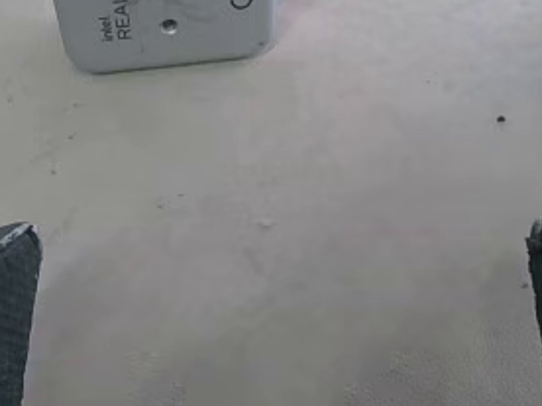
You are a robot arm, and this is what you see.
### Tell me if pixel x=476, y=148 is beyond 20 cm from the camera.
no

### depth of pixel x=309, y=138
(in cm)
Close to 13.8 cm.

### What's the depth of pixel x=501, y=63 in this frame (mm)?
Roughly 151 mm.

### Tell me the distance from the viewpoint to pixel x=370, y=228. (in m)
0.125 m.

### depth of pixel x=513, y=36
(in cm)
The camera is 15.6 cm from pixel x=513, y=36.

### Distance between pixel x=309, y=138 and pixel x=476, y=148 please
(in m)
Around 0.029 m.

